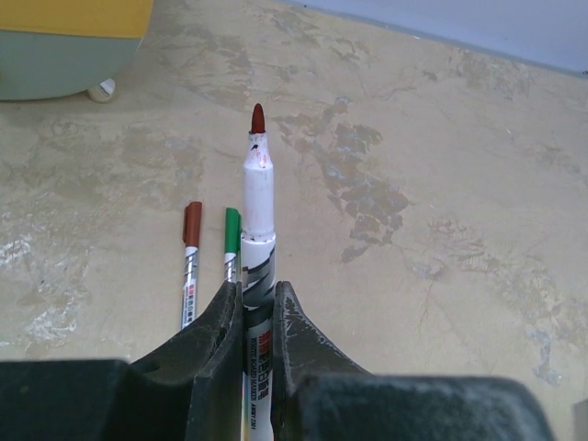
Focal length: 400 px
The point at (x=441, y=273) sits 41.9 centimetres from the camera.
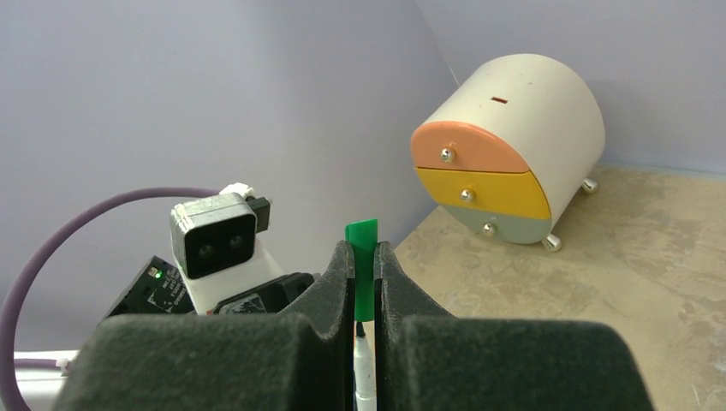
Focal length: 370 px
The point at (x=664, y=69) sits 47.3 centimetres from the camera.
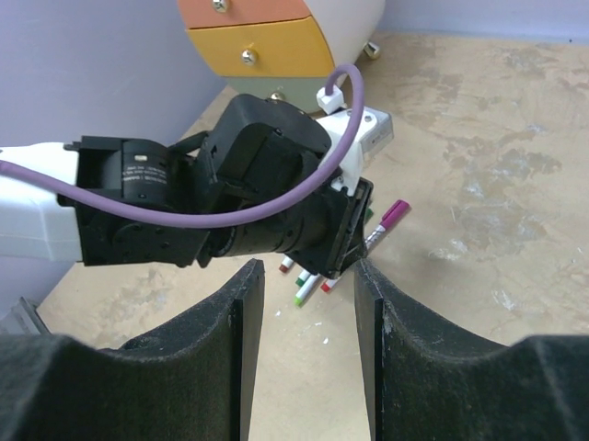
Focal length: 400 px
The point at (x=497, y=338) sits 34.9 centimetres from the camera.
